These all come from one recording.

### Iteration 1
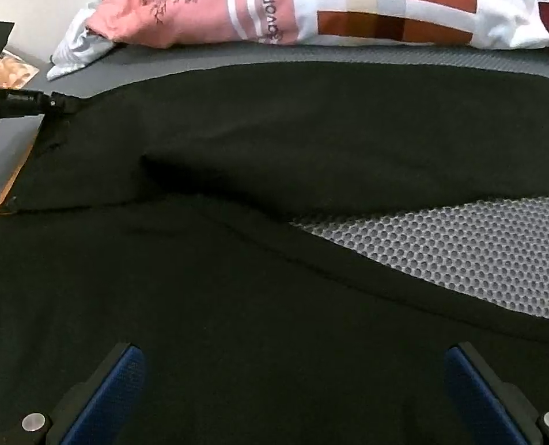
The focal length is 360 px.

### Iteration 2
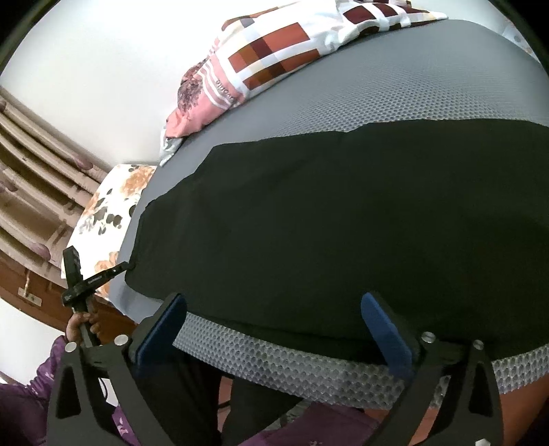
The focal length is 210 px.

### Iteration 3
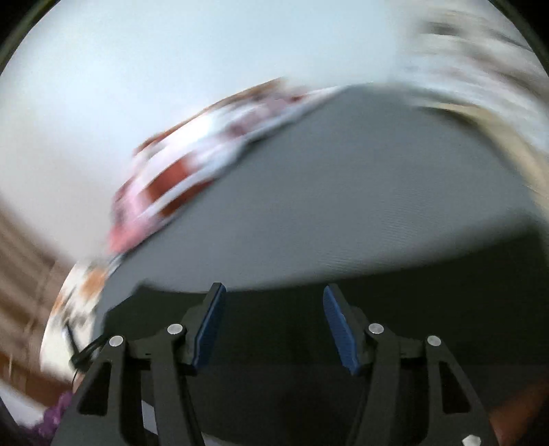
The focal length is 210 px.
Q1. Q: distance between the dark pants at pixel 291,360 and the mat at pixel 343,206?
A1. approx. 15.2 cm

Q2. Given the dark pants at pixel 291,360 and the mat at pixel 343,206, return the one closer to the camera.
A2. the dark pants

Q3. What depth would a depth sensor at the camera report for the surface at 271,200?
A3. approx. 28.4 cm

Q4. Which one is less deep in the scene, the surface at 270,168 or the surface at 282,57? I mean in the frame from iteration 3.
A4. the surface at 270,168

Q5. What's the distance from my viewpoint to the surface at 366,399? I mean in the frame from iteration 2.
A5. approx. 8.3 cm

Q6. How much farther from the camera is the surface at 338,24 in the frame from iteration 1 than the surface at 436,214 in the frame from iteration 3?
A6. 18.5 cm

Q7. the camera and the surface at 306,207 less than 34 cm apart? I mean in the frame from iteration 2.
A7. yes

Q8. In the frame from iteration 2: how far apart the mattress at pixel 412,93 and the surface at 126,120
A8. approx. 98.5 cm

